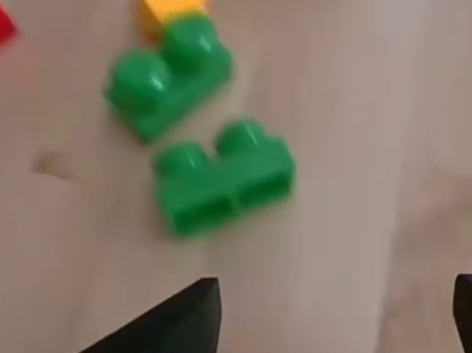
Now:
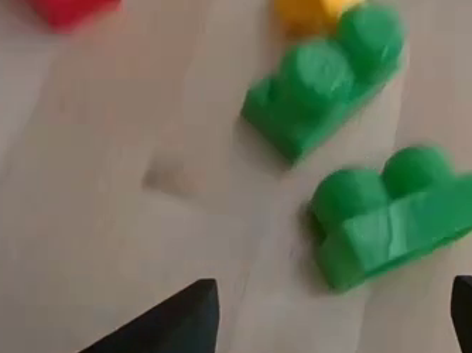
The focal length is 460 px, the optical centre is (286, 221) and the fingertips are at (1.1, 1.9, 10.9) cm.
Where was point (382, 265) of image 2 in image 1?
[208, 218]
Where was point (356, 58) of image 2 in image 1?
[179, 58]
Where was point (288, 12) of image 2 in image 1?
[144, 25]
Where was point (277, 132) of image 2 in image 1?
[130, 120]
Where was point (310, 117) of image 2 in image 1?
[145, 108]
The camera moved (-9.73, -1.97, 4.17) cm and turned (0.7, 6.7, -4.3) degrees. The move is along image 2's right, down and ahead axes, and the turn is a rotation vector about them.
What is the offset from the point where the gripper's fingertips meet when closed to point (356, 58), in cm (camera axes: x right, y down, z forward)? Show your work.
In image 1: (179, 58)
Lens distortion: small
Without the rotation = (179, 58) rotated by (-0.7, -6.7, 4.3) degrees = (134, 49)
Parallax in x = 134 − 356 = -222 px
Pixels from centre = 134 − 286 = -152 px
Depth = (focal length × move right − pixels from centre × move ahead) / parallax = (460 × (-9.73) − (-152) × 4.17) / (-222) = (-4475.8 − (-633.84)) / (-222) = -3841.96 / (-222) = 17.3 cm
Right of the camera = (x − centre x) × depth / focal length = (356 − 286) × 17.3 / 460 = 2.6 cm
Down from the camera = (y − centre y) × depth / focal length = (58 − 221) × 17.3 / 460 = -6.1 cm
Offset = (right, down, depth) − fingertips = (2.6, -6.1, 17.3) − (1.1, 1.9, 10.9) = (1.5, -8.0, 6.4) cm
Between the fingers? no
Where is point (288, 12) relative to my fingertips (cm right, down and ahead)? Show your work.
In image 1: (144, 25)
Lens distortion: small
Without the rotation = (144, 25) rotated by (-0.7, -6.7, 4.3) degrees = (99, 11)
Parallax in x = 99 − 288 = -189 px
Pixels from centre = 99 − 286 = -187 px
Depth = (focal length × move right − pixels from centre × move ahead) / parallax = (460 × (-9.73) − (-187) × 4.17) / (-189) = (-4475.8 − (-779.79)) / (-189) = -3696.01 / (-189) = 19.6 cm
Right of the camera = (x − centre x) × depth / focal length = (288 − 286) × 19.6 / 460 = 0.1 cm
Down from the camera = (y − centre y) × depth / focal length = (12 − 221) × 19.6 / 460 = -8.9 cm
Offset = (right, down, depth) − fingertips = (0.1, -8.9, 19.6) − (1.1, 1.9, 10.9) = (-1.0, -10.8, 8.7) cm
Between the fingers? no
